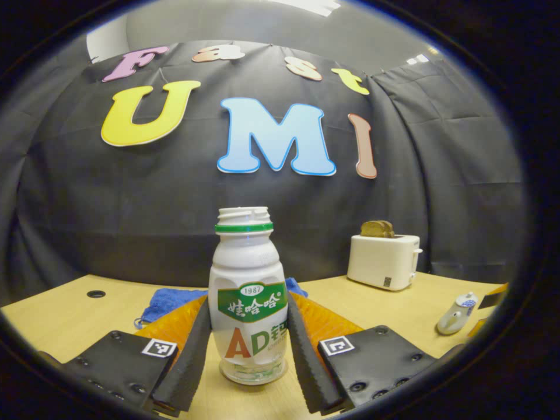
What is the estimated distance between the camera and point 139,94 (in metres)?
0.390

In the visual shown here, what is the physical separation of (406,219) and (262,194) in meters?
0.740

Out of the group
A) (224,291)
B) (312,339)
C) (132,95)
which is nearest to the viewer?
(312,339)

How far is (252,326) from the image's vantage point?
0.093 meters

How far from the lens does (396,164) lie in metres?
0.789

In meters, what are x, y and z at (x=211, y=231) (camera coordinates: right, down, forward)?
(-0.182, 0.067, 0.478)

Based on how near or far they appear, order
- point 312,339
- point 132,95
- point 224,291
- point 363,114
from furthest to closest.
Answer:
point 363,114
point 132,95
point 224,291
point 312,339

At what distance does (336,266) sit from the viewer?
62.0 cm

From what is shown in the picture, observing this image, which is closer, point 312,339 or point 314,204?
point 312,339

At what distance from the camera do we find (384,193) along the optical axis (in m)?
0.738

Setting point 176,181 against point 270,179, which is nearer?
point 176,181

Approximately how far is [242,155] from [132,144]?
343mm

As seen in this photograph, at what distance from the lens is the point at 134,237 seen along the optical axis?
410mm

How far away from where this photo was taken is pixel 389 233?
52.4cm

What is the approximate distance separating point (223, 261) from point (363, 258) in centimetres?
56.1

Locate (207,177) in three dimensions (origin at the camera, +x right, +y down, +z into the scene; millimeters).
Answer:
(-193, -101, 476)

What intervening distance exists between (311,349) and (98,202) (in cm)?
63.8

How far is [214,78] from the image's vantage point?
48.5 centimetres

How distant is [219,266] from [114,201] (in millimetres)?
526

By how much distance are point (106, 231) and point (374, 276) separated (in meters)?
0.830

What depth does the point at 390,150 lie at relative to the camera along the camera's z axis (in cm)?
78.7

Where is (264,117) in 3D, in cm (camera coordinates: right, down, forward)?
(-3.7, -33.1, 53.0)

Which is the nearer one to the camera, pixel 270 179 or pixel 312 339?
pixel 312 339
